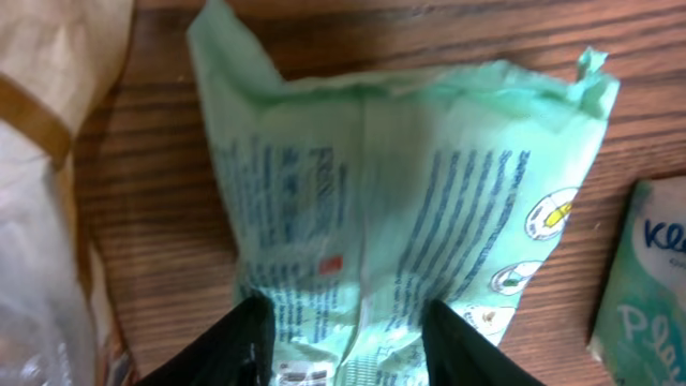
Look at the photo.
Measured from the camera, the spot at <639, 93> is 3.5 in away.
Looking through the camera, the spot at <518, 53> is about 3.3 in away.
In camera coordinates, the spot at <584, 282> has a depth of 4.6 in.
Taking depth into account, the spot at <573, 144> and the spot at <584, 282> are 2.8 in apart.
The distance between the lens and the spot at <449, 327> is 3.0 in.
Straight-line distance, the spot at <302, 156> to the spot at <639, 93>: 3.5 in.
